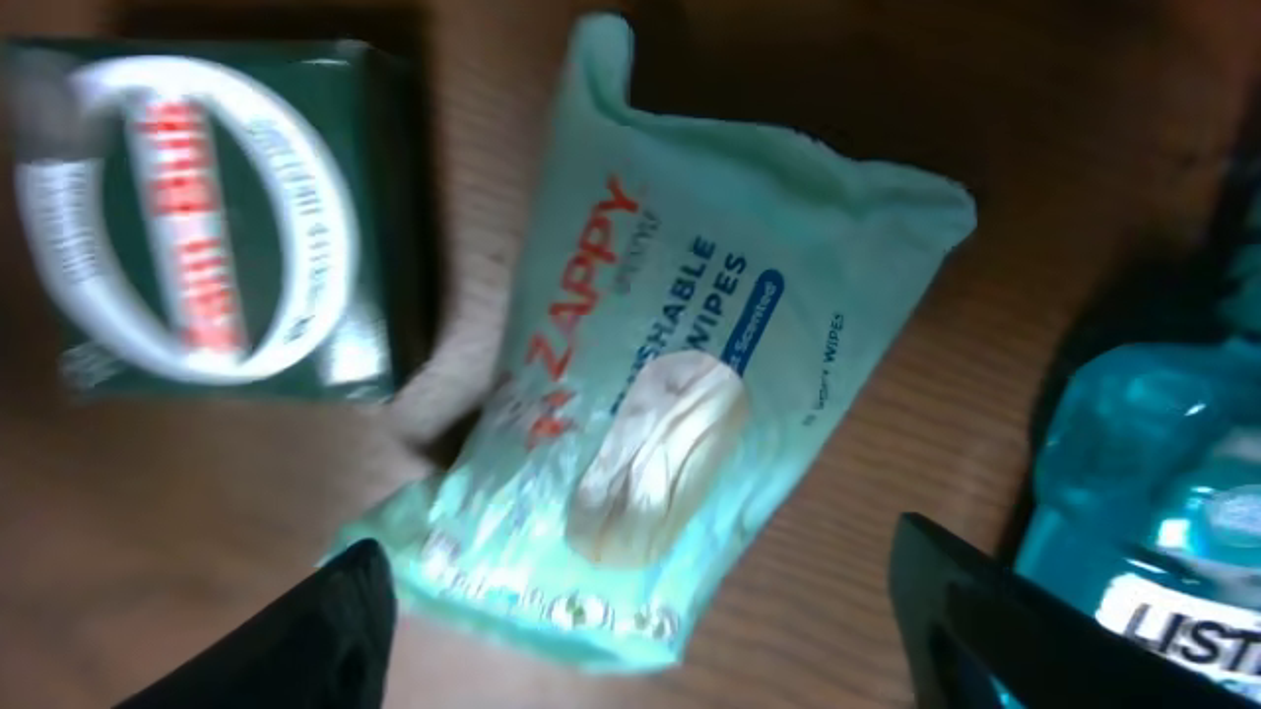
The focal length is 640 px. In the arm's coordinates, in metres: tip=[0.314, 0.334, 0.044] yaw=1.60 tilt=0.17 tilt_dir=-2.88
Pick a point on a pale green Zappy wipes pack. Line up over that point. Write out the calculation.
Pale green Zappy wipes pack: pixel (670, 375)
Spot straight below the gripper: (628, 526)
Offset right in the picture ~ 0.007 m
Offset up in the picture ~ 0.027 m
Picture right, in the arm's axes = (cos(yaw), sin(yaw)) = (cos(1.60), sin(1.60)) = (-0.029, 1.000)
Picture up, in the arm's axes = (-sin(yaw), cos(yaw)) = (-1.000, -0.029)
Move = offset right * picture right + offset up * picture up = 0.007 * (-0.029, 1.000) + 0.027 * (-1.000, -0.029) = (-0.027, 0.006) m
Goal = tip + move = (0.314, 0.334) + (-0.027, 0.006) = (0.287, 0.340) m
Length of the move = sqrt((-0.027)**2 + 0.006**2) = 0.028 m
Lined up already (within 0.02 m)? 0.028 >= 0.02, so no
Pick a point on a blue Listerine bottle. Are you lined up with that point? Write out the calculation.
Blue Listerine bottle: pixel (1163, 513)
Spot straight below the gripper: (628, 526)
Offset right in the picture ~ 0.094 m
Offset up in the picture ~ 0.002 m
Picture right, in the arm's axes = (cos(yaw), sin(yaw)) = (cos(1.60), sin(1.60)) = (-0.029, 1.000)
Picture up, in the arm's axes = (-sin(yaw), cos(yaw)) = (-1.000, -0.029)
Move = offset right * picture right + offset up * picture up = 0.094 * (-0.029, 1.000) + 0.002 * (-1.000, -0.029) = (-0.005, 0.094) m
Goal = tip + move = (0.314, 0.334) + (-0.005, 0.094) = (0.309, 0.428) m
Length of the move = sqrt((-0.005)**2 + 0.094**2) = 0.094 m
Lined up (within 0.02 m)? 0.094 >= 0.02, so no
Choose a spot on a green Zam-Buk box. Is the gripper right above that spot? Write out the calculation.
Green Zam-Buk box: pixel (198, 217)
Spot straight below the gripper: (628, 526)
Offset right in the picture ~ -0.073 m
Offset up in the picture ~ 0.052 m
Picture right, in the arm's axes = (cos(yaw), sin(yaw)) = (cos(1.60), sin(1.60)) = (-0.029, 1.000)
Picture up, in the arm's axes = (-sin(yaw), cos(yaw)) = (-1.000, -0.029)
Move = offset right * picture right + offset up * picture up = -0.073 * (-0.029, 1.000) + 0.052 * (-1.000, -0.029) = (-0.050, -0.075) m
Goal = tip + move = (0.314, 0.334) + (-0.050, -0.075) = (0.264, 0.259) m
Length of the move = sqrt((-0.050)**2 + (-0.075)**2) = 0.090 m
Lined up (within 0.02 m)? 0.090 >= 0.02, so no
